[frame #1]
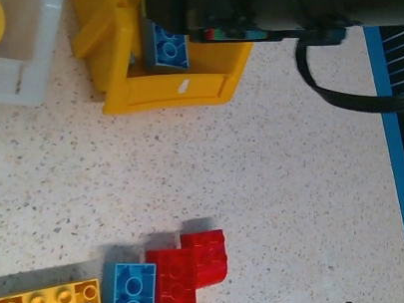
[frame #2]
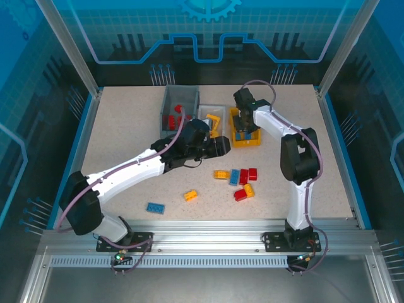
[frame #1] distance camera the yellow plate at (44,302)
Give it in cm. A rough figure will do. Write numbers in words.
twenty-three centimetres

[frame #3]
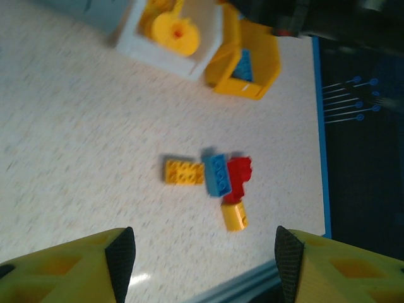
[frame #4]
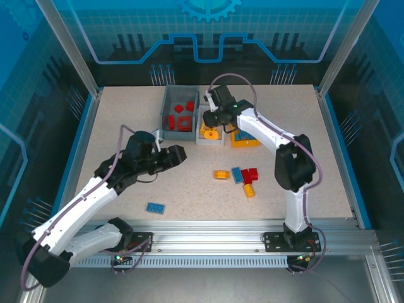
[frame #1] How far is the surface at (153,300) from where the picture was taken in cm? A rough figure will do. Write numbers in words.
twenty-seven centimetres

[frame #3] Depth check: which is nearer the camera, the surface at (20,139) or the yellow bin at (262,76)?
the surface at (20,139)

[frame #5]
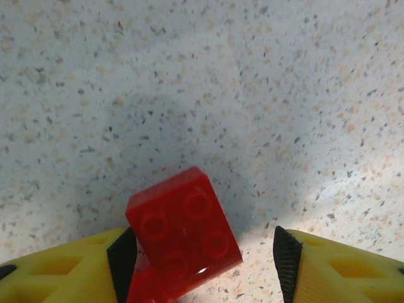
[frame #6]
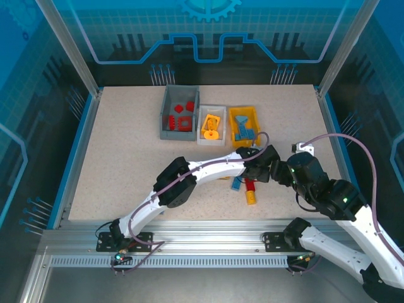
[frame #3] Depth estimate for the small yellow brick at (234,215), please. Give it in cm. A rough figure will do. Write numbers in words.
thirty-nine centimetres

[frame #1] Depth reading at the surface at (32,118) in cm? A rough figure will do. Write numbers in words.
twenty-seven centimetres

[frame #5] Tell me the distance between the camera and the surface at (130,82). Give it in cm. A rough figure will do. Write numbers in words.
ten centimetres

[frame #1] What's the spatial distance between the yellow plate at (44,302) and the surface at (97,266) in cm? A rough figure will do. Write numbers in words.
five centimetres

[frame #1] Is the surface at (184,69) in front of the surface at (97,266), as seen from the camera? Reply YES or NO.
NO

